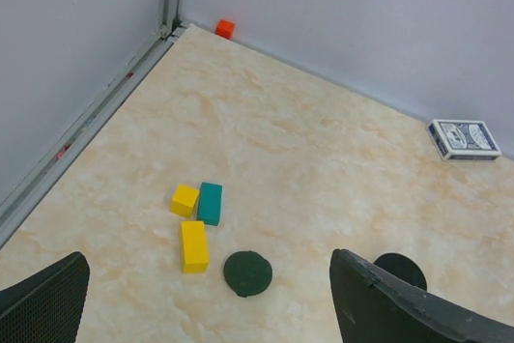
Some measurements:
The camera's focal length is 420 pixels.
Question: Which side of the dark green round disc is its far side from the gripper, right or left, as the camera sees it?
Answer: right

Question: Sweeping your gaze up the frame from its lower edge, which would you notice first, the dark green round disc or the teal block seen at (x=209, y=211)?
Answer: the dark green round disc

